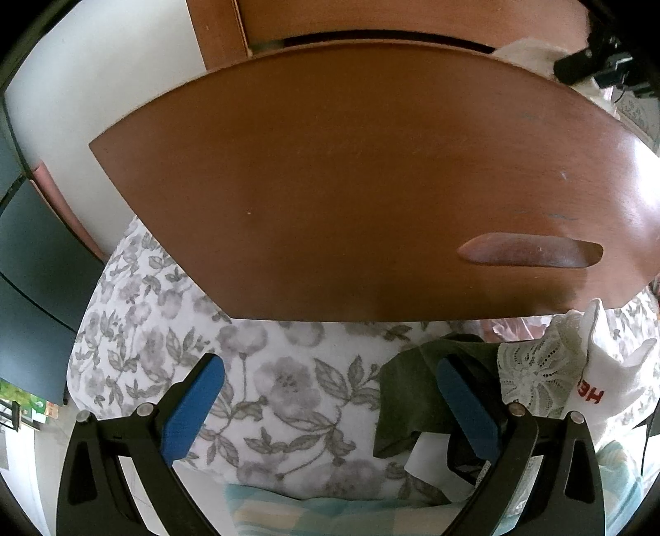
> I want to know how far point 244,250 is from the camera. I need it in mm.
Close to 105 mm.
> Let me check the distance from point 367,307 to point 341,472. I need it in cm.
roughly 18.3 cm
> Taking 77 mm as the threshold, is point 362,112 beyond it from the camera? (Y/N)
N.
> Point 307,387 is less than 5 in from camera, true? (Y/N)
N.
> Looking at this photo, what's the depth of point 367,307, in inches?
Approximately 5.6 in.
